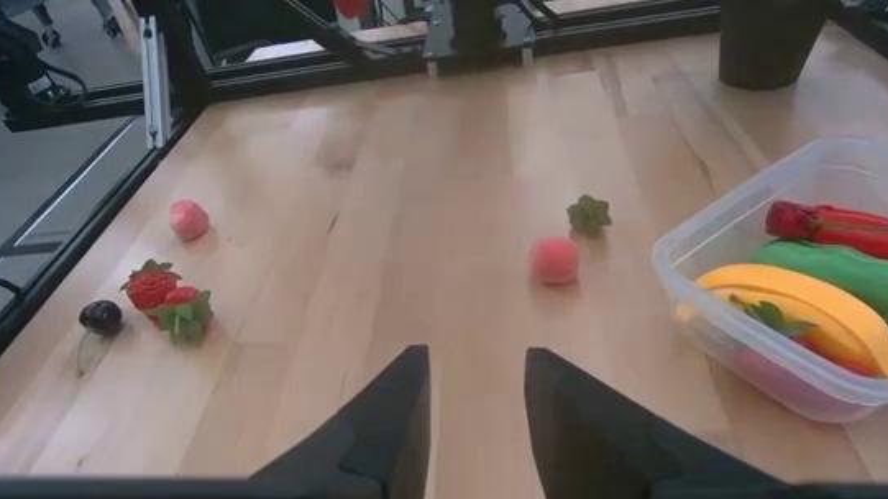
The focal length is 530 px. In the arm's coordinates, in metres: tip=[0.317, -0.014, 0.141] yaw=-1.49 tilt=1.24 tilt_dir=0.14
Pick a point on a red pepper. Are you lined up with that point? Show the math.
Red pepper: at (826, 222)
Spot straight below the gripper: below the image
Gap right in the image ≈ 0.195 m
Gap up in the image ≈ 0.178 m
Image right, in the arm's axes = (cos(yaw), sin(yaw)) = (cos(-1.49), sin(-1.49)) = (0.081, -0.997)
Image up, in the arm's axes = (-sin(yaw), cos(yaw)) = (0.997, 0.081)
Move = gap right * image right + gap up * image up = 0.195 * (0.081, -0.997) + 0.178 * (0.997, 0.081) = (0.193, -0.180) m
Target = tip + move = (0.317, -0.014) + (0.193, -0.180) = (0.510, -0.194) m
Distance to move = sqrt(0.193^2 + (-0.180)^2) = 0.264 m
Lined up (within 0.02 m)? 0.264 >= 0.02, so no
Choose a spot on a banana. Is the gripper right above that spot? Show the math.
Banana: at (801, 315)
Spot straight below the gripper: below the image
Gap right in the image ≈ 0.152 m
Gap up in the image ≈ 0.116 m
Image right, in the arm's axes = (cos(yaw), sin(yaw)) = (cos(-1.49), sin(-1.49)) = (0.081, -0.997)
Image up, in the arm's axes = (-sin(yaw), cos(yaw)) = (0.997, 0.081)
Move = gap right * image right + gap up * image up = 0.152 * (0.081, -0.997) + 0.116 * (0.997, 0.081) = (0.128, -0.142) m
Target = tip + move = (0.317, -0.014) + (0.128, -0.142) = (0.445, -0.156) m
Distance to move = sqrt(0.128^2 + (-0.142)^2) = 0.191 m
Lined up (within 0.02 m)? 0.191 >= 0.02, so no
